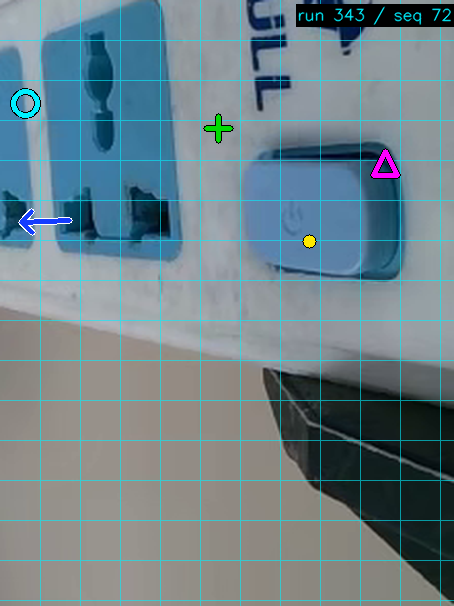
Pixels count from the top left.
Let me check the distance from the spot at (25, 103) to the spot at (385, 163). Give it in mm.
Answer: 72mm.
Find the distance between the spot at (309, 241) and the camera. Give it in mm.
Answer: 75mm.
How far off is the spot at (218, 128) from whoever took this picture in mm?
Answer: 86mm.
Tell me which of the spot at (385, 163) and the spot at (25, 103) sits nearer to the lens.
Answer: The spot at (385, 163).
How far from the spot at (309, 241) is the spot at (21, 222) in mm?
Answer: 73mm.
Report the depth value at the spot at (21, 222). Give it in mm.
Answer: 134mm.
